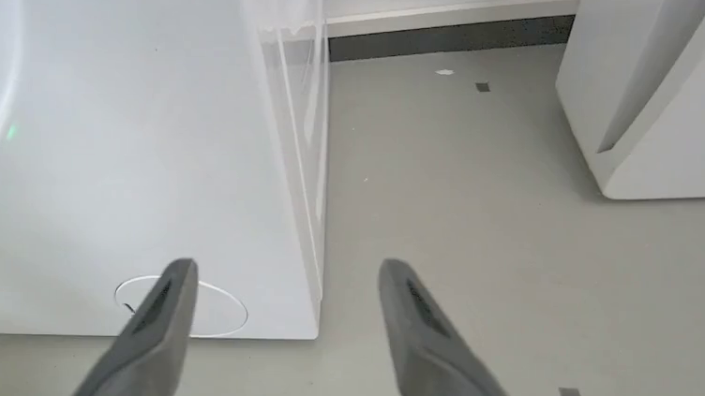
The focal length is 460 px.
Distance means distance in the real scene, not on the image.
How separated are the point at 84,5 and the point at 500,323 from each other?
1.398 ft

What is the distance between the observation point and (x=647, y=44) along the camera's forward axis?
45.1cm

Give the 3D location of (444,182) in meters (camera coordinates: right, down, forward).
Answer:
(0.111, -0.019, 0.597)

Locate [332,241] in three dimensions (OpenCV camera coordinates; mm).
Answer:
(-25, 50, 538)

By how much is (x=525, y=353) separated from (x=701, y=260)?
0.21 m

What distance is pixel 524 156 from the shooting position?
24.35 inches

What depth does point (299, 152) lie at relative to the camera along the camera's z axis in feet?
1.04

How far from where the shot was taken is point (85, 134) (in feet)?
0.76

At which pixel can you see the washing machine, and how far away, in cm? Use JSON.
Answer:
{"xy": [103, 149], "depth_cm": 23.8}

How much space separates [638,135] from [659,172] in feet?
0.20

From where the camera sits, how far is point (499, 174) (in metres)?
0.60

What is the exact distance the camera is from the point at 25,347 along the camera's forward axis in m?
0.44

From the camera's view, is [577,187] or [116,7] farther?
[577,187]

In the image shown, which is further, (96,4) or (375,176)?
(375,176)

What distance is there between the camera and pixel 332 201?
582 millimetres

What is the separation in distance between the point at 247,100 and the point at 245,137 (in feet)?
0.07

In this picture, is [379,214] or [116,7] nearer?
[116,7]

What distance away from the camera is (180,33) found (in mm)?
194
